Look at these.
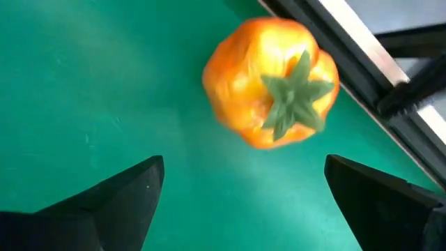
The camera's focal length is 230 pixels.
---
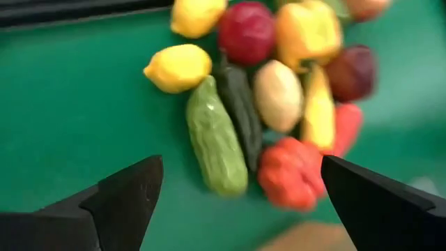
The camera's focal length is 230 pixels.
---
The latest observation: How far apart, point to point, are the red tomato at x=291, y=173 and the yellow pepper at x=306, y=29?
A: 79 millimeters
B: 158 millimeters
B
